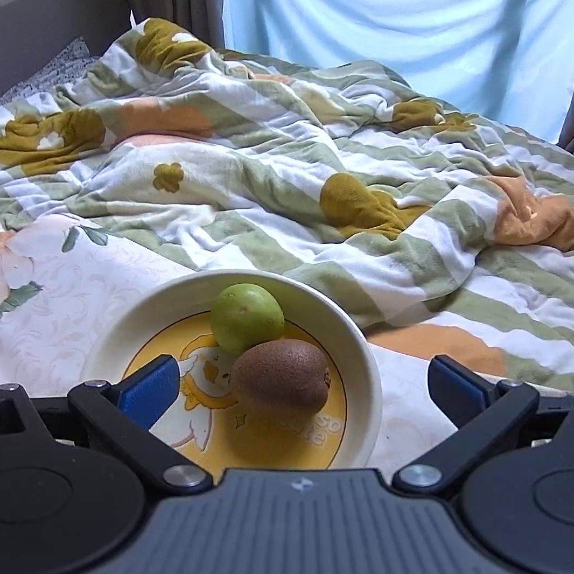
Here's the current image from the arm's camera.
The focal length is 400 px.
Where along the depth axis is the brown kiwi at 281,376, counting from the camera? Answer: 0.23 meters from the camera.
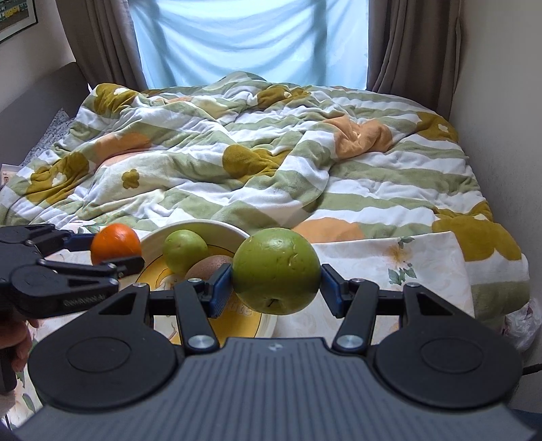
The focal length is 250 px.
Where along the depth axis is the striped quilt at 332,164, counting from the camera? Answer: 0.67 meters from the camera.
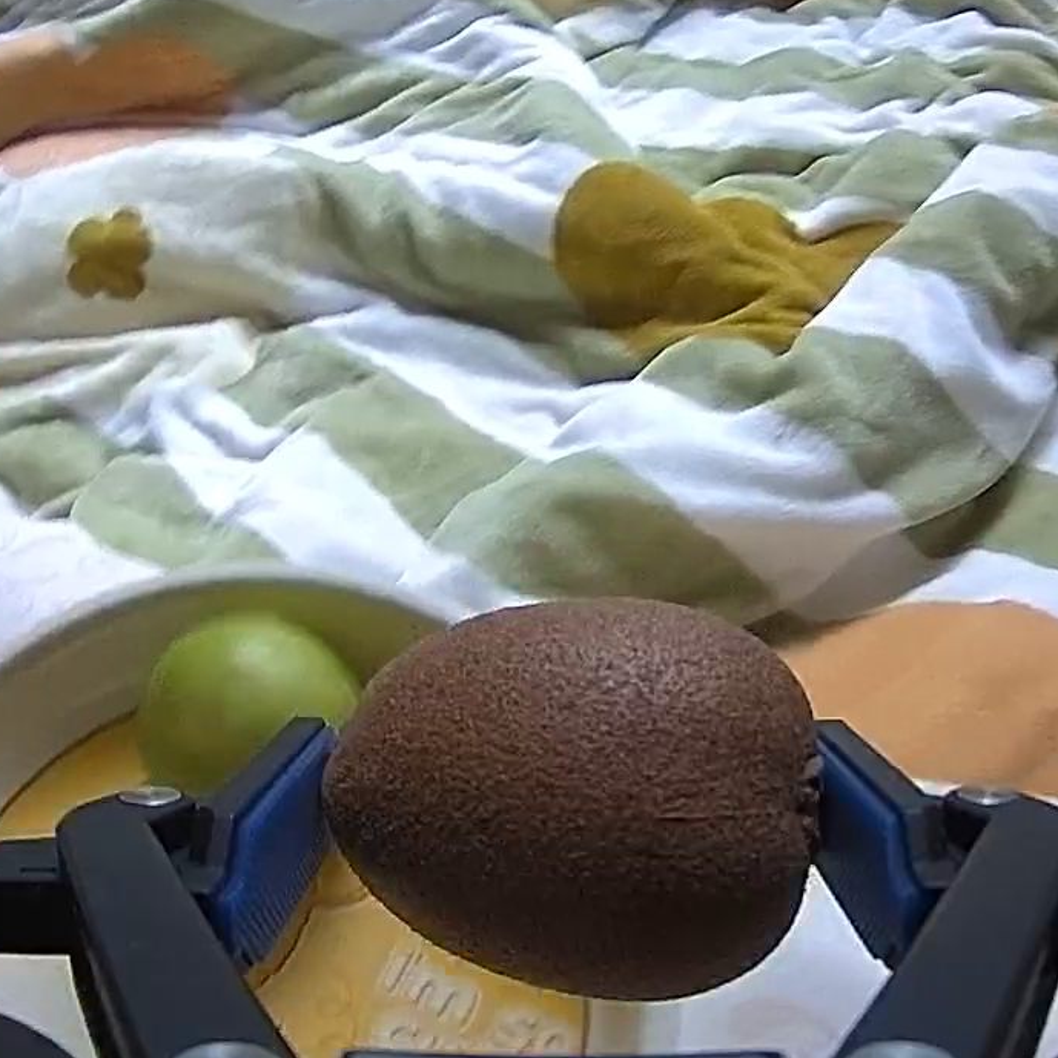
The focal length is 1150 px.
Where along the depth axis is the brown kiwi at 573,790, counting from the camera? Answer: 0.11 meters from the camera.
